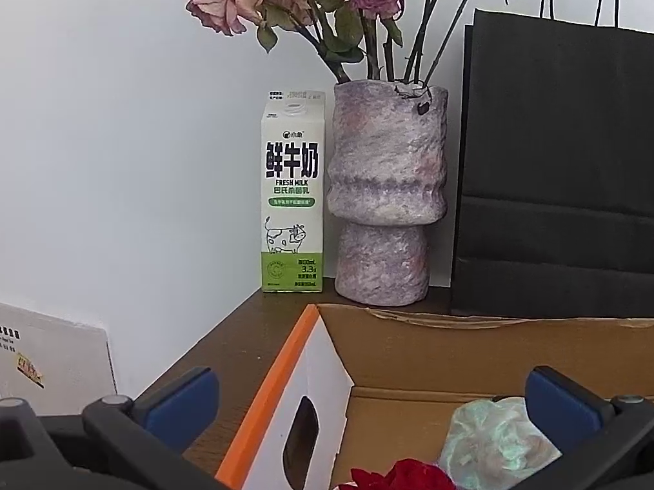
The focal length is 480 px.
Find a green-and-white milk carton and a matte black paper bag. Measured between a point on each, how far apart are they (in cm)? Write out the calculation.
Green-and-white milk carton: at (293, 195), depth ~ 53.0 cm
Matte black paper bag: at (574, 174), depth ~ 46.1 cm
Difference across the image ~ 29.5 cm
Depth difference = 53.0 - 46.1 = 6.9 cm
Distance = sqrt(difference across the image**2 + depth difference**2) = sqrt(29.5**2 + 6.9**2) = 30.3 cm
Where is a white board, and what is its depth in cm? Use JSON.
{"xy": [48, 360], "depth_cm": 79.5}
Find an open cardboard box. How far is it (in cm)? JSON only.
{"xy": [505, 355], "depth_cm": 32.8}
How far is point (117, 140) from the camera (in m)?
0.660
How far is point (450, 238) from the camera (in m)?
0.569
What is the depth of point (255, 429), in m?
0.188
